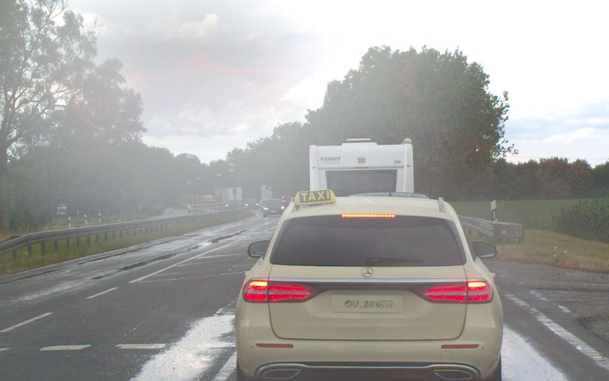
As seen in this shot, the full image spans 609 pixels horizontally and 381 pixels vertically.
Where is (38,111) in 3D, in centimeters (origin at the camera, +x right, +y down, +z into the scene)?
(-1132, -334, 6695)

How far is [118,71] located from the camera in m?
65.4

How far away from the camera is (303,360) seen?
32.5 feet

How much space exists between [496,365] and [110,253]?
38.4 meters

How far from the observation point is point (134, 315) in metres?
19.8

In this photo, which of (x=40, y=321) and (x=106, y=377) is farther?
(x=40, y=321)

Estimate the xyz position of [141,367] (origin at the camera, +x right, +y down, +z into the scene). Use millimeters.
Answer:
(-1414, 1519, 13611)

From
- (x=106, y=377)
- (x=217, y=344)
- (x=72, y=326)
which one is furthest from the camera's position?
(x=72, y=326)

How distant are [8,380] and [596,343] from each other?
5.95 metres

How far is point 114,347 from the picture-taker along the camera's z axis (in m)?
15.1

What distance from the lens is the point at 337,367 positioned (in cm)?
983

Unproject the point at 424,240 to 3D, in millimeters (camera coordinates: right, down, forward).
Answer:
(764, 315, 9940)

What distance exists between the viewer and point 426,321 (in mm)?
9878

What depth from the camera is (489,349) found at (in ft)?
32.4

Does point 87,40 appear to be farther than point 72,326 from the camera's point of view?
Yes

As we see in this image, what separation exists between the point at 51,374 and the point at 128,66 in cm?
5334

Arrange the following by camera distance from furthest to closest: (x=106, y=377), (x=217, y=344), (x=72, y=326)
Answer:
(x=72, y=326)
(x=106, y=377)
(x=217, y=344)

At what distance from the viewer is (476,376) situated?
32.2 feet

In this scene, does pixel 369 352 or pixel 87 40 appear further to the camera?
pixel 87 40

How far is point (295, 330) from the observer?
32.7ft

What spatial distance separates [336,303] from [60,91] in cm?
5747

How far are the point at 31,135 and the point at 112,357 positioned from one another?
173 feet

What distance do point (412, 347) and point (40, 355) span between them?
6060mm
